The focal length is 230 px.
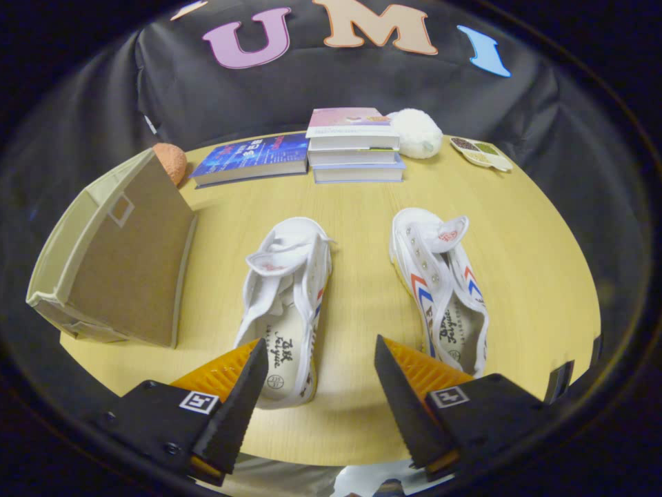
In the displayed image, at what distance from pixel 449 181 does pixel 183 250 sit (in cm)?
50.8

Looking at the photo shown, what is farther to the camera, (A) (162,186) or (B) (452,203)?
(B) (452,203)

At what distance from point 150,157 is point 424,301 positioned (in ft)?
1.315

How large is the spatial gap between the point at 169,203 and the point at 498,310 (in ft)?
1.629

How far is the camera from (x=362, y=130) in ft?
1.146

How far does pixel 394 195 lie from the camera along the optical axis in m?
0.367

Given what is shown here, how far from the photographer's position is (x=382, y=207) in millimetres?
349

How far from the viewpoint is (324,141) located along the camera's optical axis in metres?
0.345

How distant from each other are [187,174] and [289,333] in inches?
21.36

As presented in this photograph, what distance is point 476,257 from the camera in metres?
0.282

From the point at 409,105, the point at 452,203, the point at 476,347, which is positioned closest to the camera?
the point at 476,347

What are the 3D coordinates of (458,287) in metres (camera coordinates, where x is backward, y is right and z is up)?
(-0.190, 0.122, -0.041)

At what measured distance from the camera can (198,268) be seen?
29.0 cm

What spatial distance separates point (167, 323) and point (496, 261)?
0.467 meters

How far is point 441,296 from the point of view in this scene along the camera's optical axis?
0.591 ft

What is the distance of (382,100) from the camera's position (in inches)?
21.90

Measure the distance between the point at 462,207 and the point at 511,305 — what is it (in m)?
0.209

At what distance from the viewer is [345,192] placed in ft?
1.225

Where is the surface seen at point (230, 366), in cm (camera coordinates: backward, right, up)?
(-9.9, -5.4, -7.4)

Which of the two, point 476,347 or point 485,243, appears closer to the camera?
point 476,347

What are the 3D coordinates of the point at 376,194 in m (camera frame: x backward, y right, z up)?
(-0.369, 0.078, 0.106)

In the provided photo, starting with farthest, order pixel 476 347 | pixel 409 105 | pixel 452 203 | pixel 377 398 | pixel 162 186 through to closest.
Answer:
pixel 409 105 → pixel 452 203 → pixel 162 186 → pixel 377 398 → pixel 476 347

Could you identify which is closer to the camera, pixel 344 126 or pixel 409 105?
pixel 344 126
